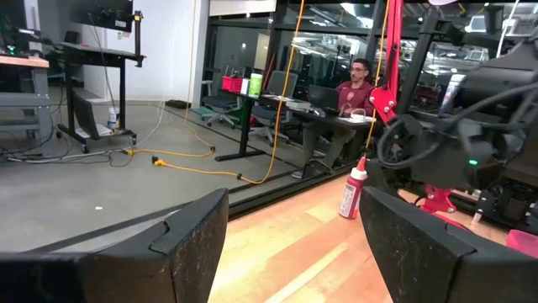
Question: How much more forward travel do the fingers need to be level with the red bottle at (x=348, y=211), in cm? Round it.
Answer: The red bottle at (x=348, y=211) is 35 cm ahead.

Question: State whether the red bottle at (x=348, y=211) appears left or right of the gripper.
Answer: Hmm, right.

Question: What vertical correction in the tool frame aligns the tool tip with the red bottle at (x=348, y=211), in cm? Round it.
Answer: It's 22 cm down.

